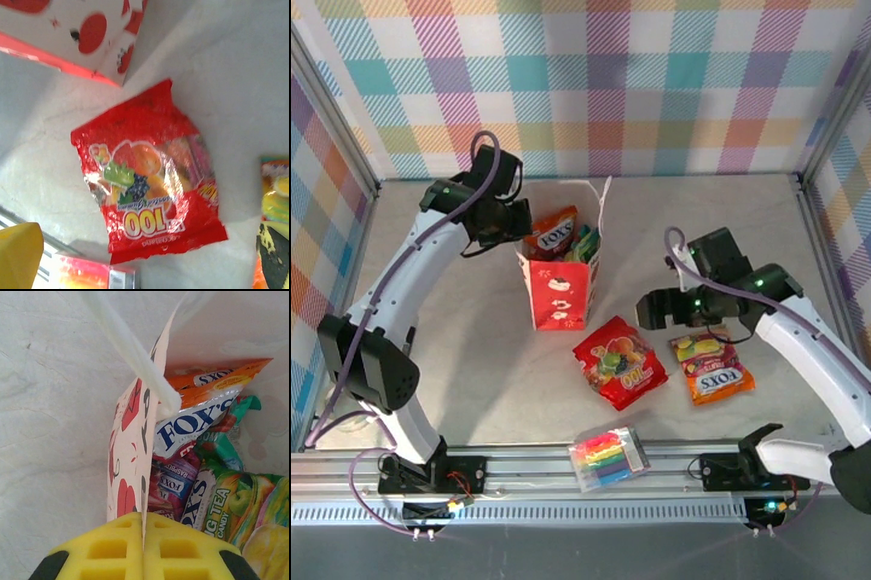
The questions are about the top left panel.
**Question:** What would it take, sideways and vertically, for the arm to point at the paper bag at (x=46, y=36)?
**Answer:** Left: 7.4 centimeters; up: 6.8 centimeters

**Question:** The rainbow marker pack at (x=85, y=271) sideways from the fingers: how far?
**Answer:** Left: 8.3 centimeters

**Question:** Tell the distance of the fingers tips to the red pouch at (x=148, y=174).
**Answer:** Roughly 14.5 centimeters

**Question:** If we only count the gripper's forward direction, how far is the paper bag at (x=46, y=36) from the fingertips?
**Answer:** Roughly 11.9 centimeters

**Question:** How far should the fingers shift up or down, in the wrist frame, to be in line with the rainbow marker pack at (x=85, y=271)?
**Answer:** Down: 21.9 centimeters

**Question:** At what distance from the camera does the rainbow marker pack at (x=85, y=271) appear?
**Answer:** Roughly 31.5 centimeters

